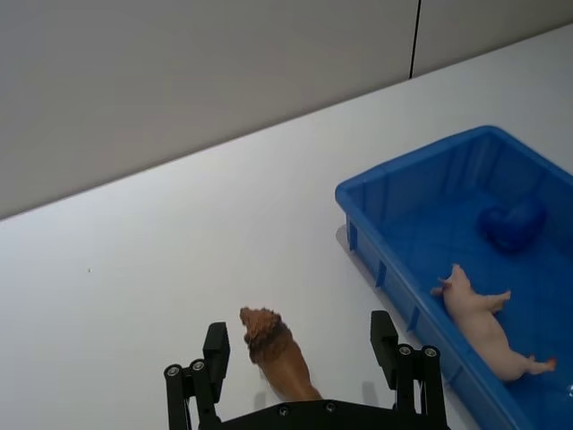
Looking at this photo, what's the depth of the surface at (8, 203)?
Its depth is about 436 mm.
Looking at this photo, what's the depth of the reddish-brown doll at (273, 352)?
Its depth is about 229 mm.
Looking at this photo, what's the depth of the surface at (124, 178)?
Its depth is about 438 mm.
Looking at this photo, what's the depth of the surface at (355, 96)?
Its depth is about 545 mm.
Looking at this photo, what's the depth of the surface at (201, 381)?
Its depth is about 150 mm.
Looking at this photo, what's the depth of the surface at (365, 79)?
Its depth is about 533 mm.
